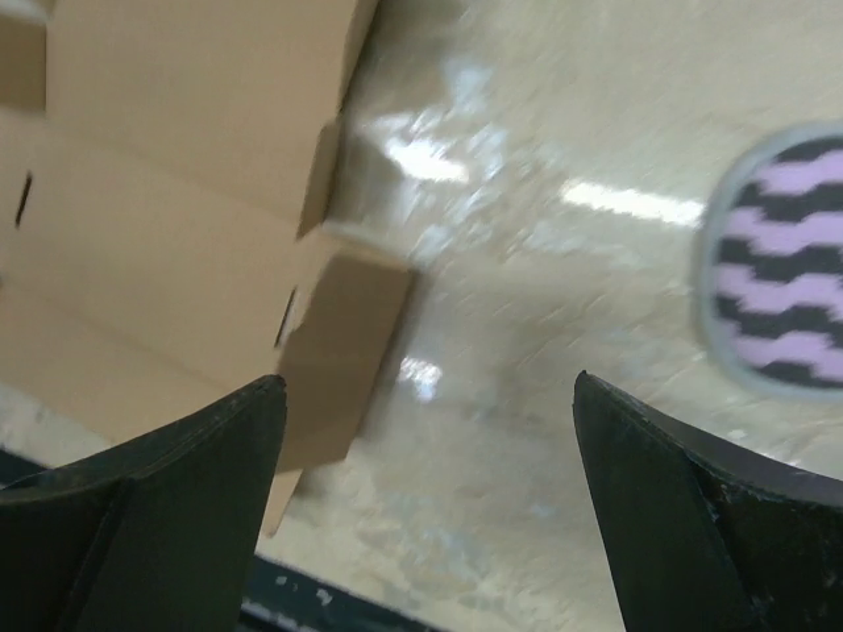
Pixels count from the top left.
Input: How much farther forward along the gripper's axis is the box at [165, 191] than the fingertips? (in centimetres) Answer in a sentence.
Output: The approach-axis offset between the TCP and the box at [165, 191] is 13.3 centimetres.
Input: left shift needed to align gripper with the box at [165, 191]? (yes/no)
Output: yes
